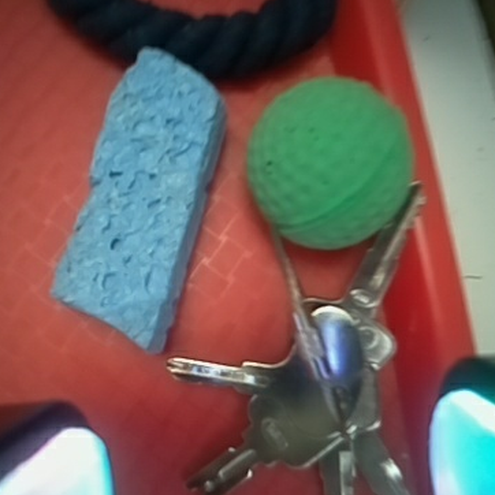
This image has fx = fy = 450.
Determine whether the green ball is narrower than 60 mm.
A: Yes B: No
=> A: Yes
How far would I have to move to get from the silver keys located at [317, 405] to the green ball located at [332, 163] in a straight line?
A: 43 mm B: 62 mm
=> B: 62 mm
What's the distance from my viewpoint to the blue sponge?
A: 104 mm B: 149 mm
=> A: 104 mm
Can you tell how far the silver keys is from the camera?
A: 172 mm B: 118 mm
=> B: 118 mm
